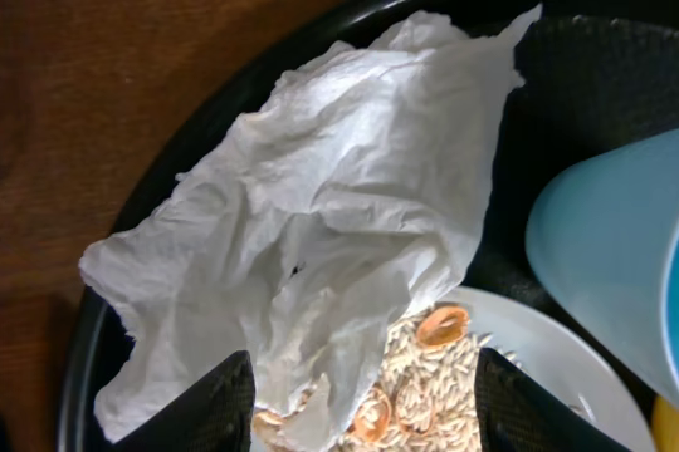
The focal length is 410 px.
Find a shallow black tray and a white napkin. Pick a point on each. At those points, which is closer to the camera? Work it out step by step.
Shallow black tray: pixel (623, 75), depth ≈ 15.2 cm
White napkin: pixel (309, 237), depth ≈ 12.1 cm
Comparison: 12.1 < 15.2
Answer: white napkin
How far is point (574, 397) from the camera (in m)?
0.159
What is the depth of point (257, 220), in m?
0.120
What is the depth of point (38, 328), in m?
0.159
